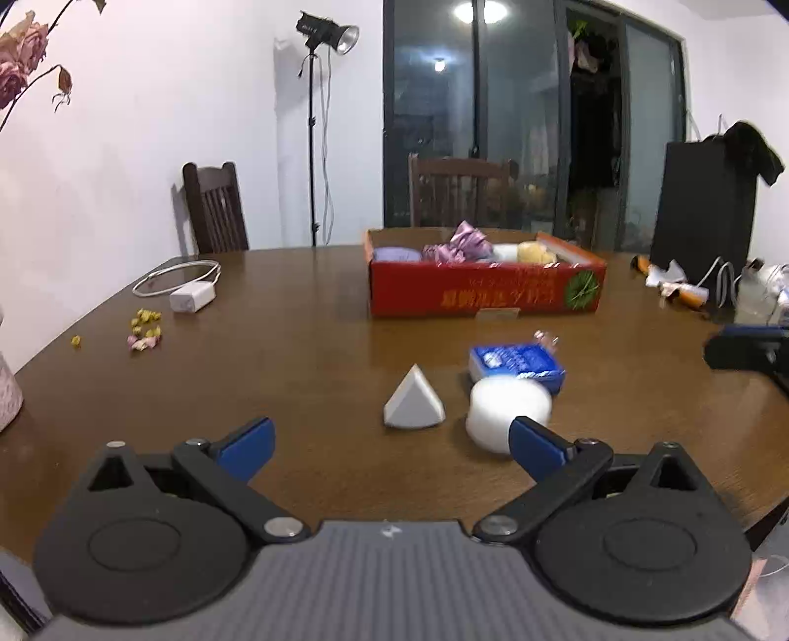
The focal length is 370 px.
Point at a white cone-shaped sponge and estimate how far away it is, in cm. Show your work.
Position in the image: (413, 400)
Edges: (384, 422), (434, 389)
Size in the image = sqrt((434 - 384)^2 + (422 - 389)^2) = 60 px
Real size: about 4.4 cm
Distance from the camera = focal length * real size / size in the image = 370 * 4.4 / 60 = 27.1 cm
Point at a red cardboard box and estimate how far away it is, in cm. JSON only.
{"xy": [486, 296], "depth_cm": 44.3}
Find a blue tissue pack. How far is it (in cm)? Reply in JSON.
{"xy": [516, 365], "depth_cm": 29.7}
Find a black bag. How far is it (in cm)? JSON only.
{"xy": [700, 217], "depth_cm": 53.4}
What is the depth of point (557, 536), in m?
0.054
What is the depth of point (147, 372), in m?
0.328
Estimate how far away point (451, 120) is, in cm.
195.4
